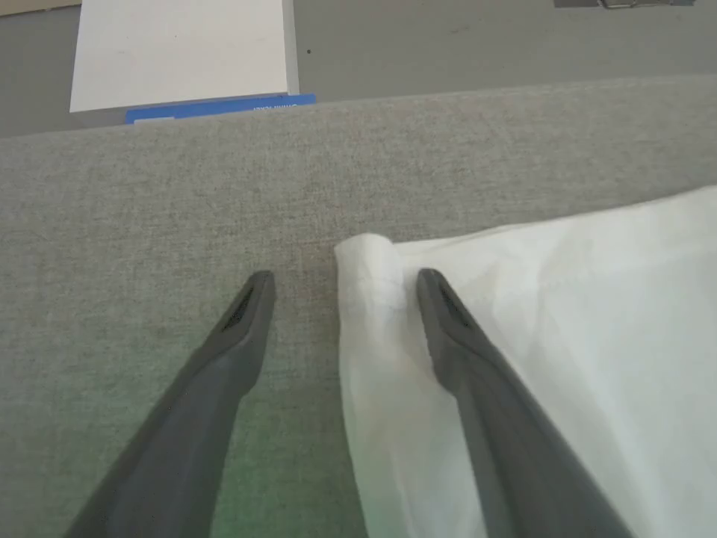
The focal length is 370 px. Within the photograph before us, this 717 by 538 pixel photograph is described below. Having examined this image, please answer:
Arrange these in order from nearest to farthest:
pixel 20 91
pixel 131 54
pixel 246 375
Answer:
pixel 246 375 < pixel 131 54 < pixel 20 91

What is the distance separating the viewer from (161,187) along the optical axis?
112 millimetres

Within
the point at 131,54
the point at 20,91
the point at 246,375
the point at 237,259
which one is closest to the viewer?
the point at 246,375

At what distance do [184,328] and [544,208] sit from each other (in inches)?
4.50

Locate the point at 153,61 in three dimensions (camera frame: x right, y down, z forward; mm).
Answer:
(-210, -213, 348)

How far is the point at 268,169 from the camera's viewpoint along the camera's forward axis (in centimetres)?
11.6

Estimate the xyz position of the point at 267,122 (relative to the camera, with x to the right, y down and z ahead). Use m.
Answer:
(-0.032, -0.051, 0.122)

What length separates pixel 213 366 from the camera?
0.257ft

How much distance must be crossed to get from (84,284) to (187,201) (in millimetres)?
39

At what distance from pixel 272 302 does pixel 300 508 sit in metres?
0.052

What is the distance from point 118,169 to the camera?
0.114m

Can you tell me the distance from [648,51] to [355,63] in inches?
17.45

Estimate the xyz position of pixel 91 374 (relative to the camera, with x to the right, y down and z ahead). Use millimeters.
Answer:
(-75, 30, 97)

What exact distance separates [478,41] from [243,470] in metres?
0.633

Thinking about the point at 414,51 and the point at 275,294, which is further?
the point at 414,51

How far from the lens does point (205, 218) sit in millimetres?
109

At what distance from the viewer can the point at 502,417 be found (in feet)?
0.221

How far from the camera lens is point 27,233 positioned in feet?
0.349

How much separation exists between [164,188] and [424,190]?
83mm

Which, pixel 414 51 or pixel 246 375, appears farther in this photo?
pixel 414 51

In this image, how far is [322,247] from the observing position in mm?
109

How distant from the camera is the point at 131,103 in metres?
0.341
